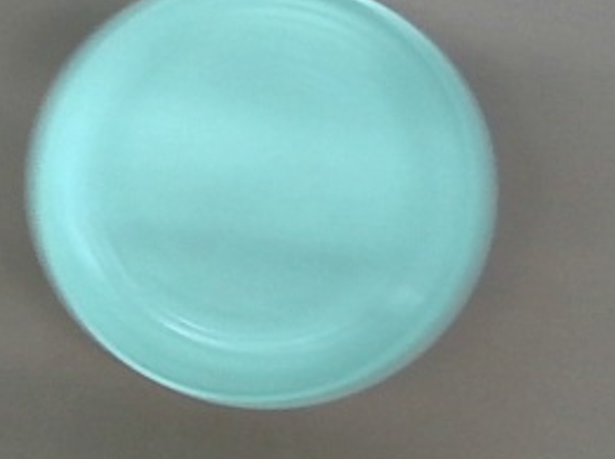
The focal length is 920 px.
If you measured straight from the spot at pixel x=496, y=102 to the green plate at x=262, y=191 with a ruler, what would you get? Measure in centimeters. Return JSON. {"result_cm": 11.4}
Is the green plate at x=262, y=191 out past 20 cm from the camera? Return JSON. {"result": true}
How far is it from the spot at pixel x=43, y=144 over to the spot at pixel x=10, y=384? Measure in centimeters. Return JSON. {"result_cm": 13.4}
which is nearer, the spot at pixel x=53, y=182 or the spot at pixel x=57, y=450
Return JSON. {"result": "spot at pixel x=53, y=182"}
